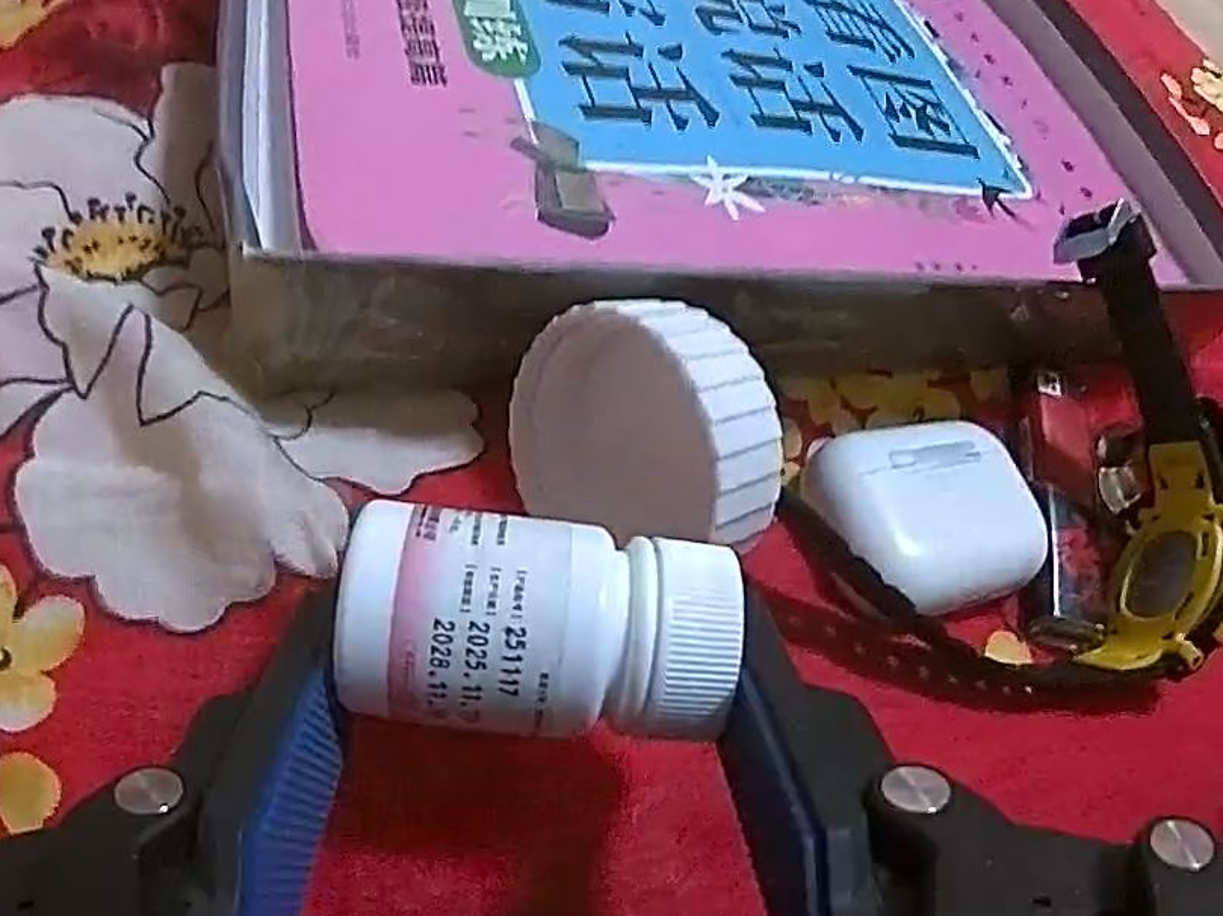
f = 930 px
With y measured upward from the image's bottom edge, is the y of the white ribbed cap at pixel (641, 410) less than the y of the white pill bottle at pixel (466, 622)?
No

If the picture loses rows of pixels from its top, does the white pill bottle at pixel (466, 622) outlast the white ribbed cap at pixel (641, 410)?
Yes

